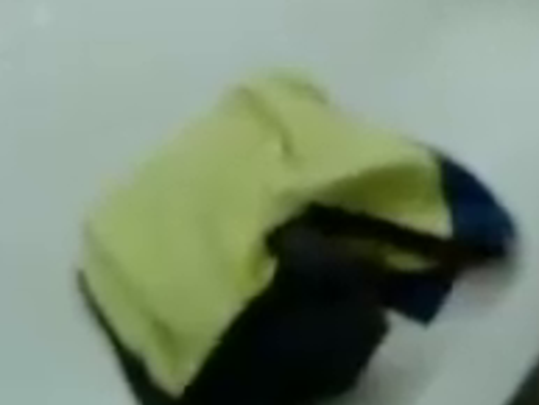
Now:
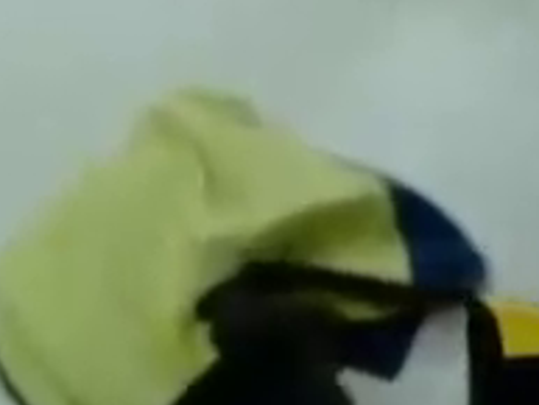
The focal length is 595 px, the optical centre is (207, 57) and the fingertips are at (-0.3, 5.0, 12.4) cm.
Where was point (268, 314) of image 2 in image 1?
[325, 259]
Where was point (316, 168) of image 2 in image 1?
[376, 139]
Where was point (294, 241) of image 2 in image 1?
[352, 196]
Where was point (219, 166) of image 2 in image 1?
[292, 133]
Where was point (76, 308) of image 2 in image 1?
[164, 244]
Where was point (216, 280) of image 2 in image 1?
[284, 221]
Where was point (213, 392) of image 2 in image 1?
[273, 305]
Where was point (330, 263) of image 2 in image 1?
[382, 215]
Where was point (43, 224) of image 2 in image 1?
[135, 179]
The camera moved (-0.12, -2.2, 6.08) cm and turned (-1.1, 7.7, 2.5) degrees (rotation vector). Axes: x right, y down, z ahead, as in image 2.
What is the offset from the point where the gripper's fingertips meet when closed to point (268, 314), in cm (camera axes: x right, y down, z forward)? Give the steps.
Match in image 1: (325, 259)
Lens distortion: too large to triangulate
Estimated depth ≈ 24.2 cm
Right of the camera ≈ 2.7 cm
Down from the camera ≈ 11.3 cm
From the fingertips = (right, down, depth) − fingertips = (2.7, 11.3, 24.2) − (-0.3, 5.0, 12.4) = (3.0, 6.3, 11.8) cm
Between the fingers? no
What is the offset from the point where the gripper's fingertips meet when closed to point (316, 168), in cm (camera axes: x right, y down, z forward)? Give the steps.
Match in image 1: (376, 139)
Lens distortion: small
Corrected for the turn = (376, 139) rotated by (1.1, -7.7, -2.5) degrees = (295, 120)
Disparity in y = 120 − 168 = -48 px
Pixels from centre = 120 − 57 = 63 px
Depth = (focal length × move down − pixels from centre × move ahead) / disparity = (595 × (-2.2) − 63 × 6.08) / (-48) = (-1309 − 383.04) / (-48) = -1692.04 / (-48) = 35.3 cm
Right of the camera ≈ 6.7 cm
Down from the camera ≈ 6.7 cm
From the fingertips = (right, down, depth) − fingertips = (6.7, 6.7, 35.3) − (-0.3, 5.0, 12.4) = (7.0, 1.7, 22.9) cm
Between the fingers? no
